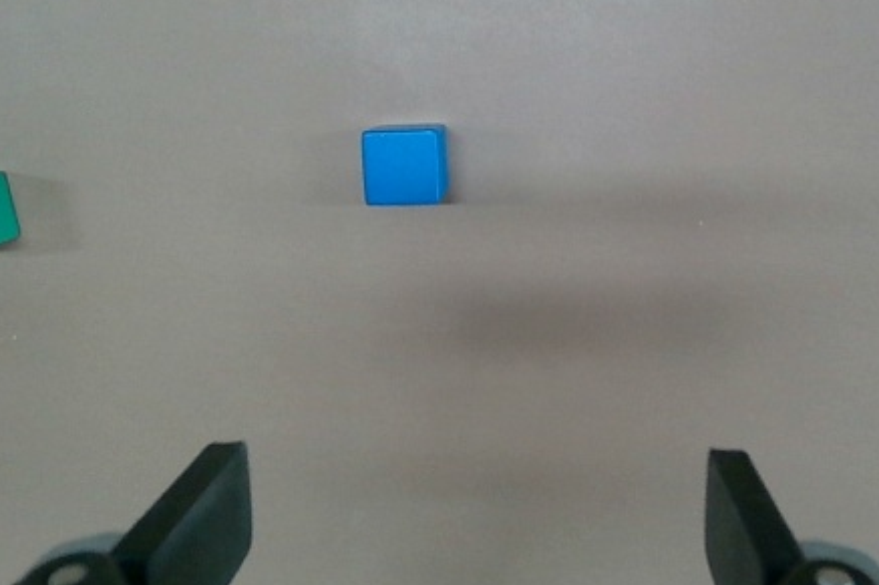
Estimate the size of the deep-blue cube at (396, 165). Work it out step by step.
Physical size ≈ 5.6 cm
Opposite edges: (363, 165), (449, 165)
Apparent size = 449 - 363 = 86 px
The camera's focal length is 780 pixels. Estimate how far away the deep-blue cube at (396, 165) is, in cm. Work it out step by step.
Depth = focal length × physical size / apparent size = 780 × 5.6 / 86 = 50.8 cm
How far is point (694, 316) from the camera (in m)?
0.57
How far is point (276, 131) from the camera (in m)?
0.55
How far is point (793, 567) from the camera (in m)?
0.11
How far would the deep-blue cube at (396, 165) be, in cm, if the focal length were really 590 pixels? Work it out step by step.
Depth = focal length × physical size / apparent size = 590 × 5.6 / 86 = 38.4 cm
